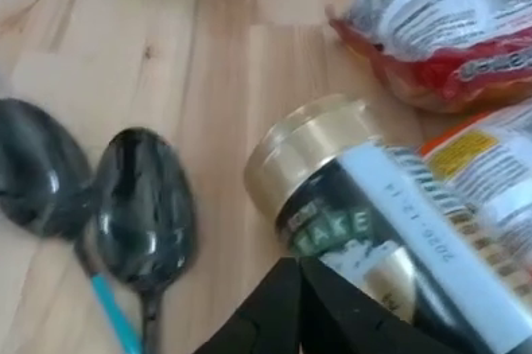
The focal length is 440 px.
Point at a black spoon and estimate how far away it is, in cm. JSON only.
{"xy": [144, 221], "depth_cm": 16.4}
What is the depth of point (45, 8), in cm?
27.3
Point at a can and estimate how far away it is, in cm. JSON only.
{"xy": [348, 191], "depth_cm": 13.2}
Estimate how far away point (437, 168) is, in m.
0.17
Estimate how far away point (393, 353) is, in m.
0.06
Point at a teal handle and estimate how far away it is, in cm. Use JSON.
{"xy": [120, 325], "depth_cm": 16.3}
